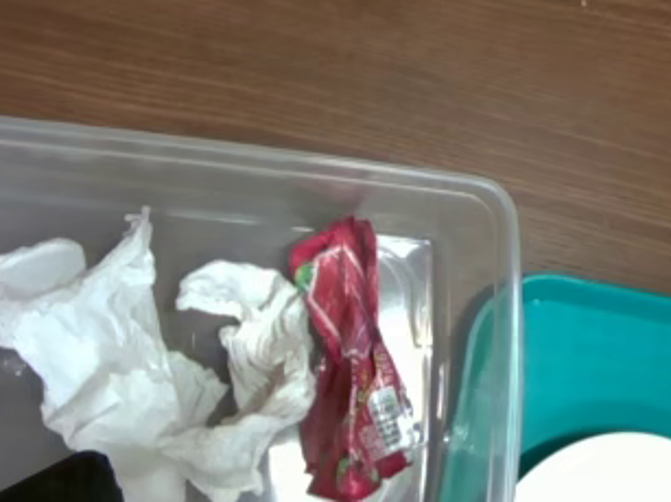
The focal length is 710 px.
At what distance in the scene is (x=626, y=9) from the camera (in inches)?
17.52

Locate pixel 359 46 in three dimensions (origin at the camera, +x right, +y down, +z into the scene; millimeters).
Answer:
(15, -121, 422)

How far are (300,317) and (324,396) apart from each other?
41mm

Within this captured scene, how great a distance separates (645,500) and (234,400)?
0.241m

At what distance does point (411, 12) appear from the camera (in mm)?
428

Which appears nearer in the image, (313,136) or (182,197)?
(182,197)

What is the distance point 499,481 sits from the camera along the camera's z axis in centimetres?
29.2

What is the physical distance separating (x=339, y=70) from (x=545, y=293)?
6.97 inches

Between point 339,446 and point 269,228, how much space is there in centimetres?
11.7

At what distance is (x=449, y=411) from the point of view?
38.6 centimetres

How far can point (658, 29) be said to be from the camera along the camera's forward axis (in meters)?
0.446

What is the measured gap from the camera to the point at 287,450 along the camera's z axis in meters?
0.363

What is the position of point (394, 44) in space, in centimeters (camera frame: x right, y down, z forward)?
(3.6, -12.4, 42.4)

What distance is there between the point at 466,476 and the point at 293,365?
4.30 inches

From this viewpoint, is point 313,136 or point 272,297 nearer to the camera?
point 272,297

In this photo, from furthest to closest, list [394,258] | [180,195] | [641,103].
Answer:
1. [641,103]
2. [394,258]
3. [180,195]

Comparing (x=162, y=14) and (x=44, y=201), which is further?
(x=162, y=14)

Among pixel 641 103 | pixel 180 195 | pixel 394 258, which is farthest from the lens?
pixel 641 103

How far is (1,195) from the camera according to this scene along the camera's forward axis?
0.378 meters

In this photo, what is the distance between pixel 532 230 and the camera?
416 millimetres

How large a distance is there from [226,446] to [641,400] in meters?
0.242

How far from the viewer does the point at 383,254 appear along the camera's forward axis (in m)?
0.394

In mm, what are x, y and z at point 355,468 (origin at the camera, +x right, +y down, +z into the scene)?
(10, 103, 340)
